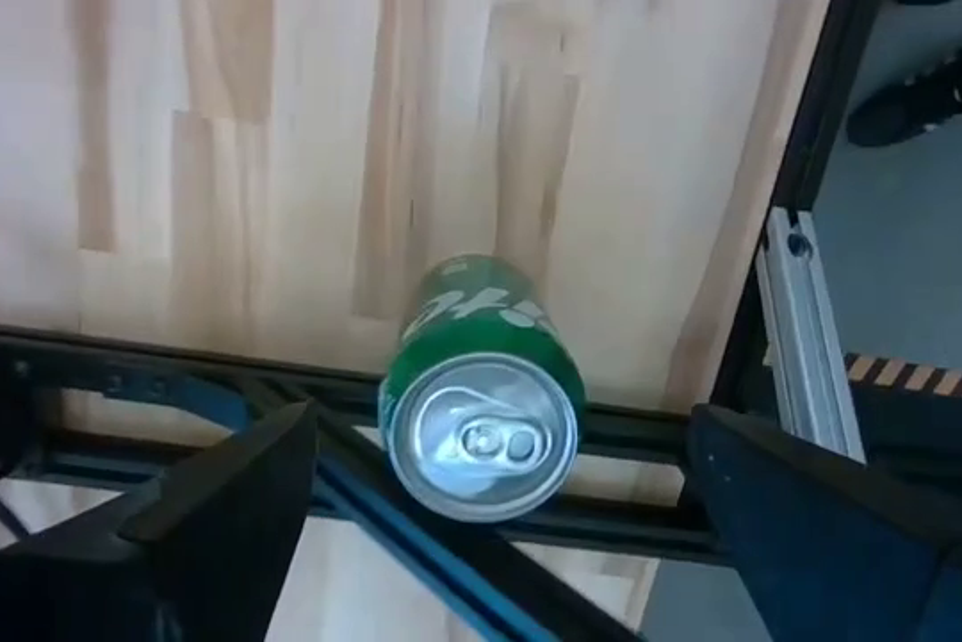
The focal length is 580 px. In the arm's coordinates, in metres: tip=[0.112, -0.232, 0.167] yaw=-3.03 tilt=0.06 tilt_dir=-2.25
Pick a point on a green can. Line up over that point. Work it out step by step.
Green can: at (483, 414)
Where the gripper would land: (480, 330)
Error right in the picture ≈ 0.001 m
Error up in the picture ≈ -0.021 m
Picture right, in the arm's axes = (cos(yaw), sin(yaw)) = (cos(-3.03), sin(-3.03)) = (-0.994, -0.111)
Picture up, in the arm's axes = (-sin(yaw), cos(yaw)) = (0.111, -0.994)
Move = error right × picture right + error up × picture up = 0.001 × (-0.994, -0.111) + (-0.021) × (0.111, -0.994) = (-0.003, 0.021) m
New position = tip + move = (0.112, -0.232) + (-0.003, 0.021) = (0.109, -0.211) m
Distance to move = √((-0.003)² + 0.021²) = 0.021 m
Lined up already (within 0.02 m)? 0.021 ≥ 0.02, so no
